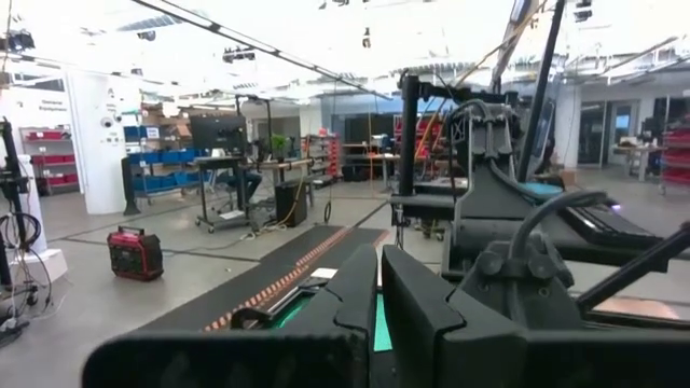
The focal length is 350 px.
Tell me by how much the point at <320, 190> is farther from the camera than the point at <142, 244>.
3.31m
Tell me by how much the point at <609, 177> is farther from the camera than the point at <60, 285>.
2.18m
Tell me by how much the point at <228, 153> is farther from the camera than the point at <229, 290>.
1.70m
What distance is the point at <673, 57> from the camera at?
4.85m
